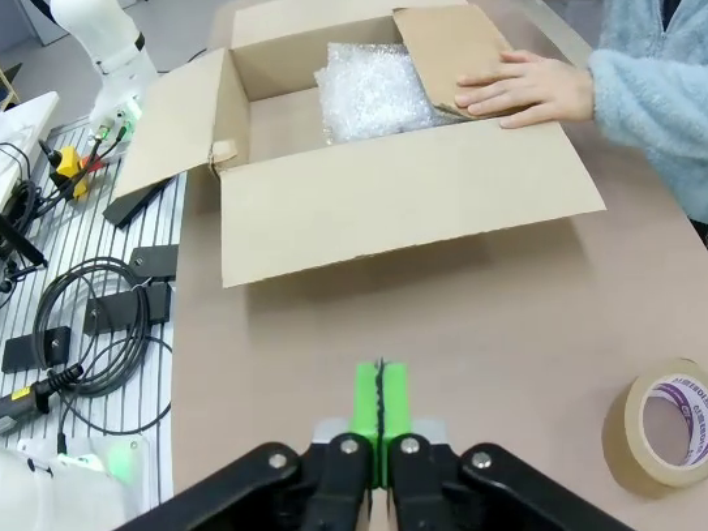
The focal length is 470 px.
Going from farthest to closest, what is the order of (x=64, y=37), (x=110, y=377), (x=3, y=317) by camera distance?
(x=64, y=37) > (x=3, y=317) > (x=110, y=377)

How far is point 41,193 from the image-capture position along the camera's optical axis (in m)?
0.84

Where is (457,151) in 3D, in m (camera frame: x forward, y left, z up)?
(0.408, -0.094, 0.103)

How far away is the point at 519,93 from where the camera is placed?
424mm

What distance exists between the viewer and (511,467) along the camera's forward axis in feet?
0.30

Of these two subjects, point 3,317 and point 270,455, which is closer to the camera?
point 270,455

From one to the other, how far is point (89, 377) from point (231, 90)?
458 mm

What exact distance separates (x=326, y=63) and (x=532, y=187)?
0.38 m

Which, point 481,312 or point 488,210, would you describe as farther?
point 481,312

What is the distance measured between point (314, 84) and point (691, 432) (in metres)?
0.65

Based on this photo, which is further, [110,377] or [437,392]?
[110,377]

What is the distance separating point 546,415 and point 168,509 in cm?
36.0

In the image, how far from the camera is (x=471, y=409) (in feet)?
1.25

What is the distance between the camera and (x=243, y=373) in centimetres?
42.4

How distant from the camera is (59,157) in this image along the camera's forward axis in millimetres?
779

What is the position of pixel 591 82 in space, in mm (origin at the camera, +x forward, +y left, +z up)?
(411, -244, 187)

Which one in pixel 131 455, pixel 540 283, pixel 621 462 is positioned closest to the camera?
pixel 621 462

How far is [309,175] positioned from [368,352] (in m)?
0.17

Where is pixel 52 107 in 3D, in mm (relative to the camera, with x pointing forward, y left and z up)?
(973, 775, 404)

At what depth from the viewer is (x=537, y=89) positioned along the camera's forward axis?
0.42m

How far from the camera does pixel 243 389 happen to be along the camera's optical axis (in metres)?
0.42

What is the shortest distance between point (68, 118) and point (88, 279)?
232.3cm

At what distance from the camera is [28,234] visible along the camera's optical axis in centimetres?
80.0
